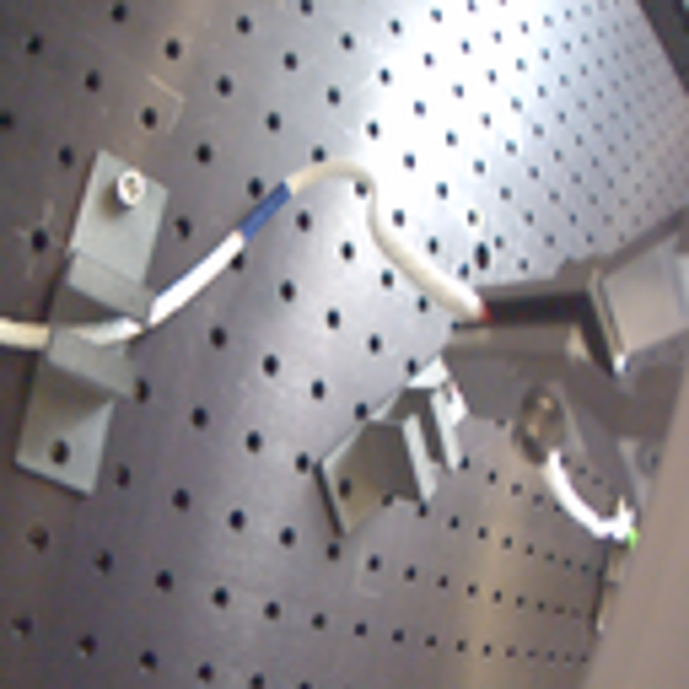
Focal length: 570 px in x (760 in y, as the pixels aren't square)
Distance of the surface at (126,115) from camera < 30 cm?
Yes.

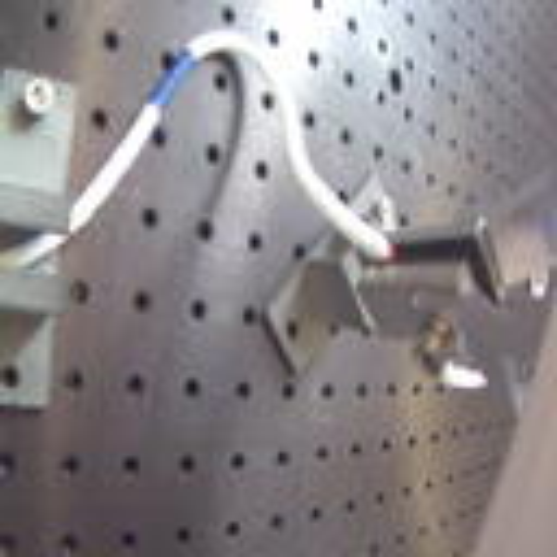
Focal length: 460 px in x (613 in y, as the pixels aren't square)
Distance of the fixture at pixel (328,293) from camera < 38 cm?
Yes.

